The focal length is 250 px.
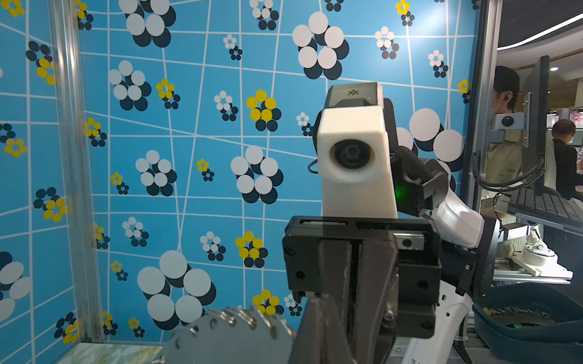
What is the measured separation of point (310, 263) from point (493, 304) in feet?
2.787

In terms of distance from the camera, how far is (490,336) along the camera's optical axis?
2.053 feet

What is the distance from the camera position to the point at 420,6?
0.543m

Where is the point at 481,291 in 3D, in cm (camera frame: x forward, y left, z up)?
(36.5, -30.0, -16.2)

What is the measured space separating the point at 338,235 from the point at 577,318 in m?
0.839

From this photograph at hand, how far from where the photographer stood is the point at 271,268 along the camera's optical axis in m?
0.713

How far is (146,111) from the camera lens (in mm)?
665

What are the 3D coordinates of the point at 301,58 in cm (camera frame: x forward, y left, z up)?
(59.7, -2.7, 28.8)

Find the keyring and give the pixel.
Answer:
(225, 348)

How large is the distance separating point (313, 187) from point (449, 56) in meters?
0.458

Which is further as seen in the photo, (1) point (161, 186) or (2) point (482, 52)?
(1) point (161, 186)

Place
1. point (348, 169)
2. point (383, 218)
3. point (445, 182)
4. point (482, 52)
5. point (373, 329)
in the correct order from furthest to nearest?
point (482, 52) → point (445, 182) → point (383, 218) → point (348, 169) → point (373, 329)

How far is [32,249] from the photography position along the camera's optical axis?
634 mm

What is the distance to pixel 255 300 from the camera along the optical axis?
733mm

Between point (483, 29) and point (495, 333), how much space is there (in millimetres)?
720

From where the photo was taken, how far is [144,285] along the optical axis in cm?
76.0

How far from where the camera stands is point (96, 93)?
2.195ft

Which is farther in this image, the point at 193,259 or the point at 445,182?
the point at 193,259
